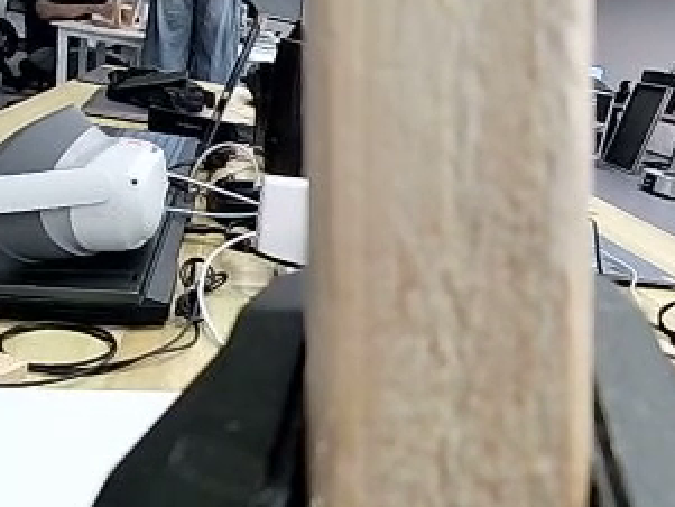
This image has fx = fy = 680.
Between the spot at pixel (x=617, y=357) and the spot at pixel (x=77, y=124), the lens is nearest to the spot at pixel (x=617, y=357).
The spot at pixel (x=646, y=422) appears at a camera distance of 6.0 centimeters.
Looking through the camera, the spot at pixel (x=577, y=326) is about 5.6 centimeters away.
Seen from the camera, the spot at pixel (x=528, y=182) lies at a depth of 5.6 centimeters.
As for the spot at pixel (x=270, y=229) and the spot at pixel (x=512, y=23), the farther away is the spot at pixel (x=270, y=229).
The Euclidean distance from the spot at pixel (x=77, y=124) to the spot at pixel (x=512, y=23) measures 56.6 centimeters.
